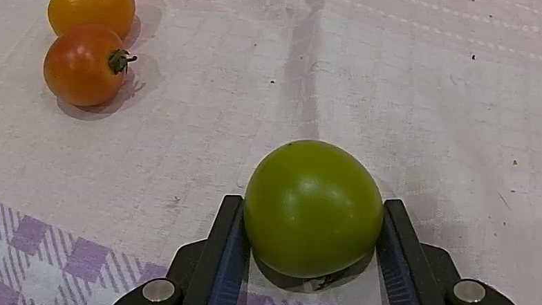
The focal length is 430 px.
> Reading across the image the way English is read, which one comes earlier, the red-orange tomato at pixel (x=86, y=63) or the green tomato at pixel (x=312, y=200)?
the red-orange tomato
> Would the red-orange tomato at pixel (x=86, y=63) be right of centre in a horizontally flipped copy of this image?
yes
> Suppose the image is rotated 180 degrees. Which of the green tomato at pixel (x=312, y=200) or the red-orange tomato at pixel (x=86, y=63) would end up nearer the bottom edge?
the red-orange tomato
